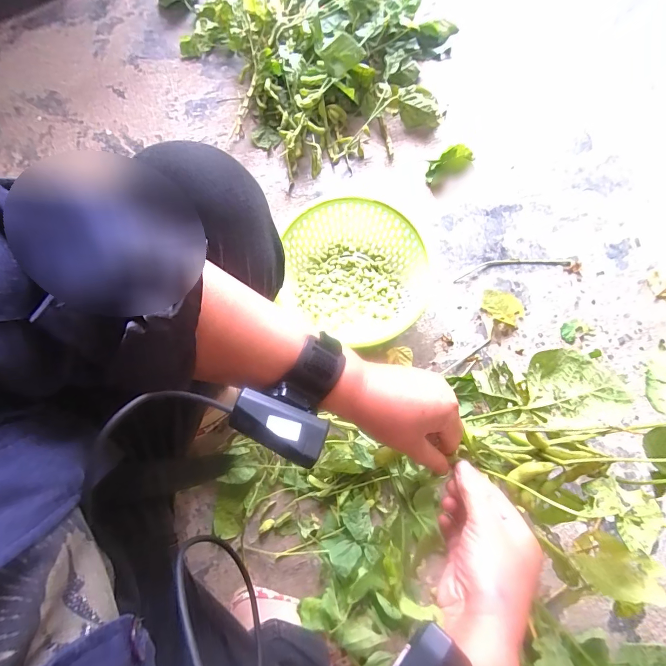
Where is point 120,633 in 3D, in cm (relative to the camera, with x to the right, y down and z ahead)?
(-10.9, 15.4, 19.3)

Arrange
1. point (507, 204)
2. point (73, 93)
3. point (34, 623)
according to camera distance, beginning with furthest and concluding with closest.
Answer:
point (73, 93) → point (507, 204) → point (34, 623)

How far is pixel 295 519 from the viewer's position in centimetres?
62.4

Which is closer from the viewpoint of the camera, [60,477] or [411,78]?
[60,477]

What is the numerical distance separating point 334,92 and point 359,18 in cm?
16.0

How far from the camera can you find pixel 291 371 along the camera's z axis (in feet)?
0.915

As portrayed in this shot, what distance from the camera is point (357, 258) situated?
2.411 ft

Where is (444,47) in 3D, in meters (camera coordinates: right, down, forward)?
(0.260, -0.666, 0.881)

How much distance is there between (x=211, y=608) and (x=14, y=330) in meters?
0.319

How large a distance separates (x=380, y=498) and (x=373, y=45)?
0.934 metres

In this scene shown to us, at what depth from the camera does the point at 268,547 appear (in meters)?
0.620

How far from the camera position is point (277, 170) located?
81.2 centimetres

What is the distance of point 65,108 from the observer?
2.790 feet

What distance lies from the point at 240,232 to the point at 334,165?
21.92 inches

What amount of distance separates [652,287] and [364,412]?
738mm

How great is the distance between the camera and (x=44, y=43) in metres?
0.894

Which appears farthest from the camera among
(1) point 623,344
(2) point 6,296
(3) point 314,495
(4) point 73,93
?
(4) point 73,93

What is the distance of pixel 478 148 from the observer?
81.1 cm

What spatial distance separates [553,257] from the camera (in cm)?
74.4

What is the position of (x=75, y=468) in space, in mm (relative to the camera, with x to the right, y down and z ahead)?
(-152, 80, 223)

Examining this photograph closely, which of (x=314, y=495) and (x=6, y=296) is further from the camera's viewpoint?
(x=314, y=495)

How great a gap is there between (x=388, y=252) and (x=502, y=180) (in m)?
0.300

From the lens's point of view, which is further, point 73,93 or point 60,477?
point 73,93
